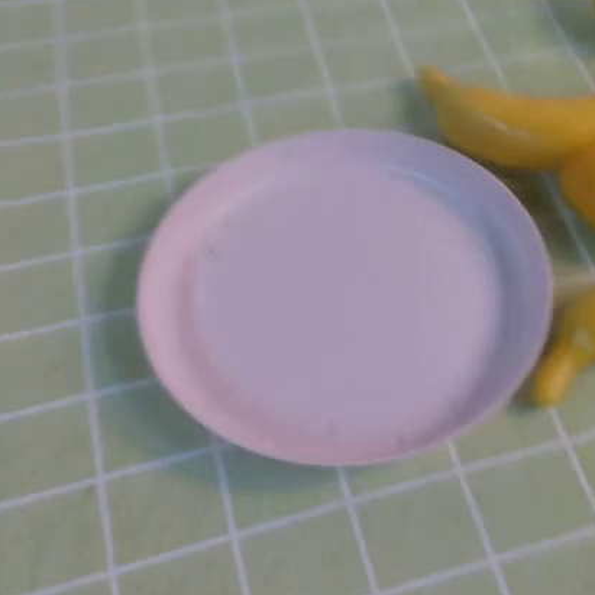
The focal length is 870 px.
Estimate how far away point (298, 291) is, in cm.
41.7
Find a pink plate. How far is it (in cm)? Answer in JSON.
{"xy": [342, 294], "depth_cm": 41.7}
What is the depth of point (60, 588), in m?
0.345
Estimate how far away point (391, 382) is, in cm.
39.1
